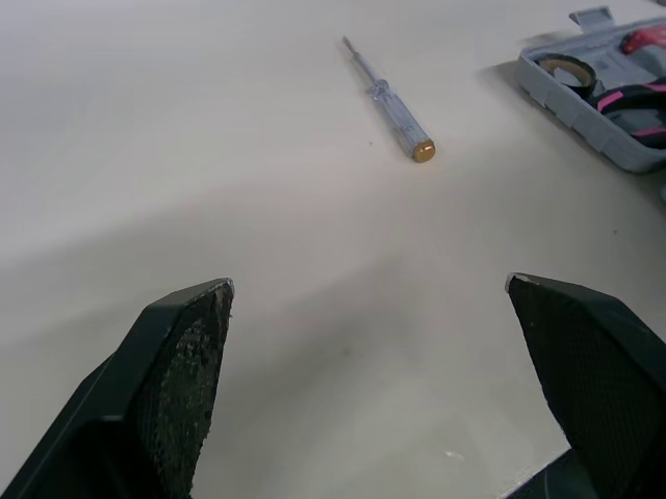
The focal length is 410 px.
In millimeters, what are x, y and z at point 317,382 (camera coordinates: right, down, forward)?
(-6, 47, 145)

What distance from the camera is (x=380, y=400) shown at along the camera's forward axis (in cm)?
14.7

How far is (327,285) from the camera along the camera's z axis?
173mm

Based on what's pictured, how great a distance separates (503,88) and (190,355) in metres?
0.291

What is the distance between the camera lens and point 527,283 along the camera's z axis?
0.311 ft

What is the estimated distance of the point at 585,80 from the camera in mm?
283

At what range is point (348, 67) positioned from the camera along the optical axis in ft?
0.926

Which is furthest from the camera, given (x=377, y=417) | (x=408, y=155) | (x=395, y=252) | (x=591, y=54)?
(x=591, y=54)

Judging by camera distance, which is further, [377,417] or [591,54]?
[591,54]

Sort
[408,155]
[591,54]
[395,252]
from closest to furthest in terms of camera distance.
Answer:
[395,252] → [408,155] → [591,54]

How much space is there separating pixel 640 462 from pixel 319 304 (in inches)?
4.63

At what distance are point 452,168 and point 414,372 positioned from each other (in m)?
0.126

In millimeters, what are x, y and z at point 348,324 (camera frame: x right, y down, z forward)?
(6, 30, 162)

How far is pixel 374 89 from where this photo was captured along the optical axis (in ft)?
0.879

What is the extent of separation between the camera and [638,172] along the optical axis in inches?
9.76

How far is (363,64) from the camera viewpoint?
28.2cm

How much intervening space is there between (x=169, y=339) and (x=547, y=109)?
0.297 meters

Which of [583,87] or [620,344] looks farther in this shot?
[583,87]

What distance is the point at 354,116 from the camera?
0.820 ft

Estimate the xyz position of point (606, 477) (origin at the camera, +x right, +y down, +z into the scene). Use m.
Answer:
(0.045, 0.038, 0.068)

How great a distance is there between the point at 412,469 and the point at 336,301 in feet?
0.217
